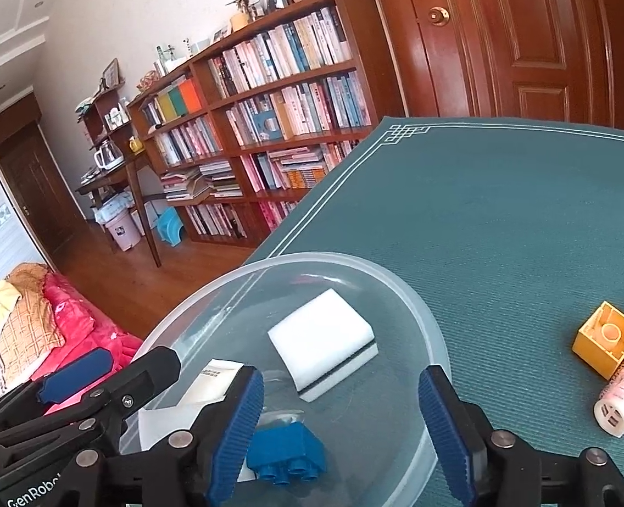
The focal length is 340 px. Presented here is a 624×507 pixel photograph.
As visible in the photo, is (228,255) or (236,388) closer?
(236,388)

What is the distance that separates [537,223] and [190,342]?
0.309 meters

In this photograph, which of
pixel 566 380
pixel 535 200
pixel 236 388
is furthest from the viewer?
pixel 535 200

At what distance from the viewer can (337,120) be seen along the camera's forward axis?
1203mm

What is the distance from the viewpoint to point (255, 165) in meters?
1.584

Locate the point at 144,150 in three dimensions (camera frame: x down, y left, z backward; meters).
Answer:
(-0.703, 1.124, -1.989)

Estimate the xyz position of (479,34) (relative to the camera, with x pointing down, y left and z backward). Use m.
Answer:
(-0.726, -0.516, -0.822)

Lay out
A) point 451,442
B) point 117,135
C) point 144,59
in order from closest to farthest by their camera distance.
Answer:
point 451,442, point 144,59, point 117,135

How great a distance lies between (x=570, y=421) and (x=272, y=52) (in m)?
1.388

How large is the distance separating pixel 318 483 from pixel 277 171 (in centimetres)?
148.0

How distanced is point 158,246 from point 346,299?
8.445ft

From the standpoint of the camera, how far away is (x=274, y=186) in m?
1.612

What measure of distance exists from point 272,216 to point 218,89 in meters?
0.705

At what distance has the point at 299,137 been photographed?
1322 millimetres

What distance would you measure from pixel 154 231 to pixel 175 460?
283.5cm

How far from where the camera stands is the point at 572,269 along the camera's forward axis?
19.2 cm

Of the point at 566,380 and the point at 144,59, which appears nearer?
the point at 566,380

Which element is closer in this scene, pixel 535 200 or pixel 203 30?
pixel 535 200

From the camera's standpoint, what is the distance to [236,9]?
3.765 ft

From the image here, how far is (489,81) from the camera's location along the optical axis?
90.7cm

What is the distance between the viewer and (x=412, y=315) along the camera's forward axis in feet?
0.573

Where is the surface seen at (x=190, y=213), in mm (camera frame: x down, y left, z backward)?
(-276, 817, -2169)

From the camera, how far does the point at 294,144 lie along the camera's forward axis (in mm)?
1337
